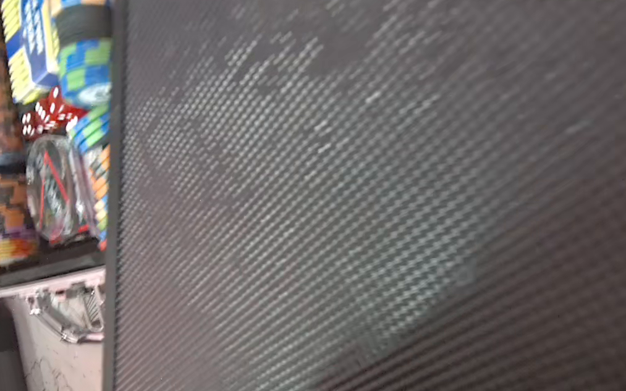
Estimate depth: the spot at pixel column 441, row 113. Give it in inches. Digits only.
3.1
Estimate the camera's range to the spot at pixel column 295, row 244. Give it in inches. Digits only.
3.9
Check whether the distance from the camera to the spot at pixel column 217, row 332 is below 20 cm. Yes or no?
Yes.
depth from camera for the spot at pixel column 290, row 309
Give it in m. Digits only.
0.101
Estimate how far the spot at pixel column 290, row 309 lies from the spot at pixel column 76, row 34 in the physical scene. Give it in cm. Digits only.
17.9
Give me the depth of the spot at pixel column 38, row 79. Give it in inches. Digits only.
10.4
